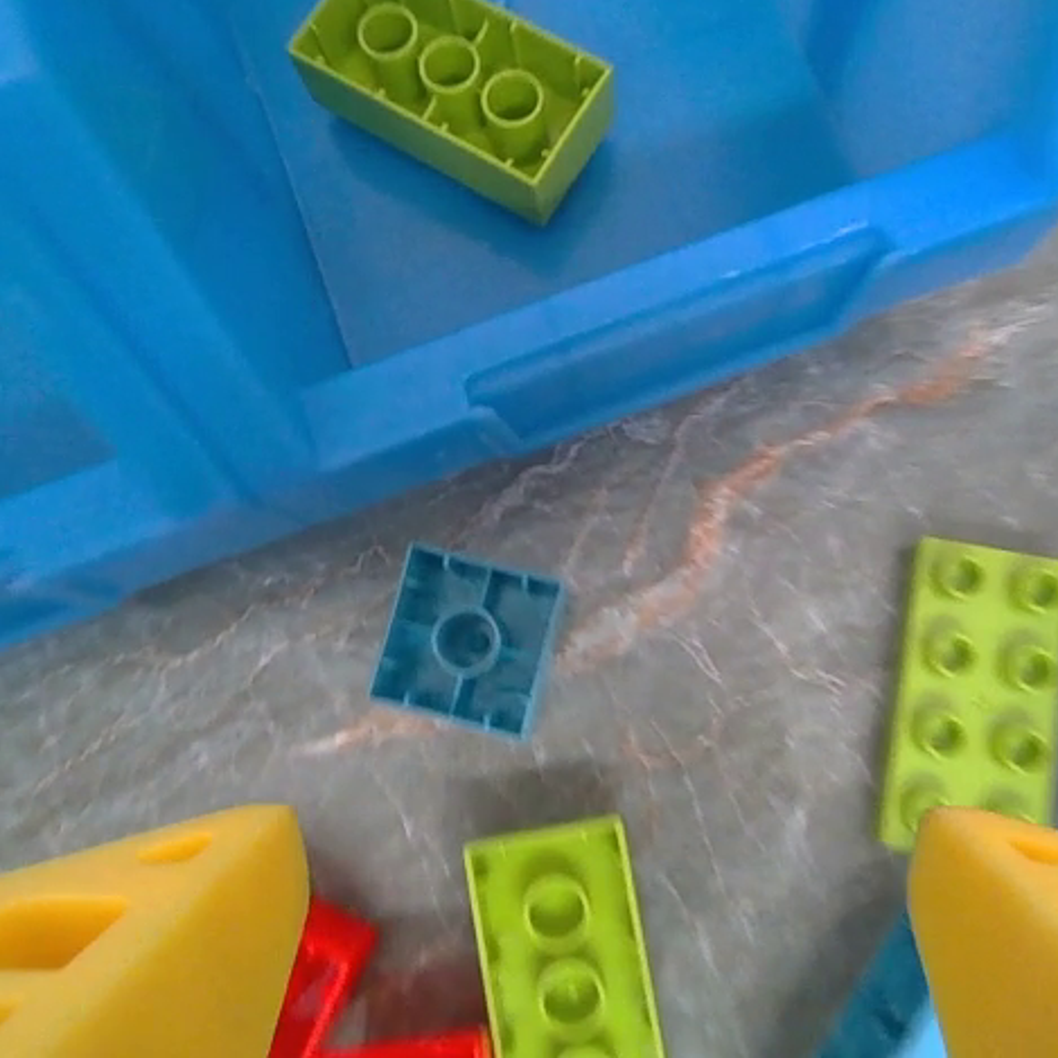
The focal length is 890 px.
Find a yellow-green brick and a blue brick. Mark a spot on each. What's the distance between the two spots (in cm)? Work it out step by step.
Yellow-green brick: pixel (993, 612), depth ≈ 18.1 cm
Blue brick: pixel (465, 653), depth ≈ 17.2 cm
Difference across the image ≈ 10.7 cm
Depth difference = 18.1 - 17.2 = 0.9 cm
Total distance = √(difference across the image² + depth difference²) = √(10.7² + 0.9²) = 10.7 cm
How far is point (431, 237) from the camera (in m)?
0.206
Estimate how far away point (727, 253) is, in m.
0.147
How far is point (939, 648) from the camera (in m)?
0.179
